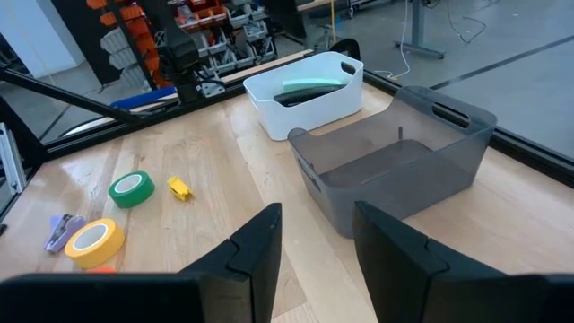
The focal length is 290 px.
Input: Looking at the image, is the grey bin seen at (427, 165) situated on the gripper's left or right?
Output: right
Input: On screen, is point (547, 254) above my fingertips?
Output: no
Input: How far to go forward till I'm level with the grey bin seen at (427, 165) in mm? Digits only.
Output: 167
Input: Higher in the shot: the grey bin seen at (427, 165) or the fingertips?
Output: the grey bin seen at (427, 165)
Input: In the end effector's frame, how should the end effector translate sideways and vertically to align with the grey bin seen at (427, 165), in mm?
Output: right by 125, down by 46
